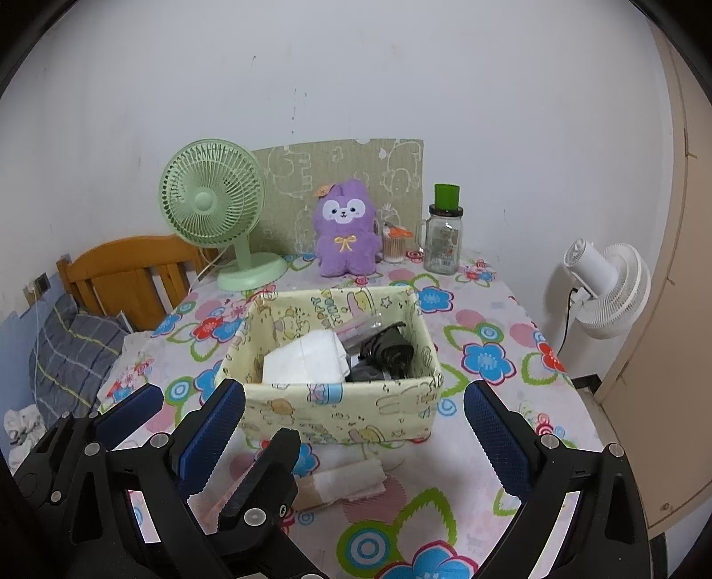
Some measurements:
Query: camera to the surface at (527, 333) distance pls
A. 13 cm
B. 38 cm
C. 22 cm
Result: B
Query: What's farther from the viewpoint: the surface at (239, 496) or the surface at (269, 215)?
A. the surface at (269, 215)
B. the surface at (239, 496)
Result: A
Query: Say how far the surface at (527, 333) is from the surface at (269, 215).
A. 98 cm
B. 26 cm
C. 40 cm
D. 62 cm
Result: D
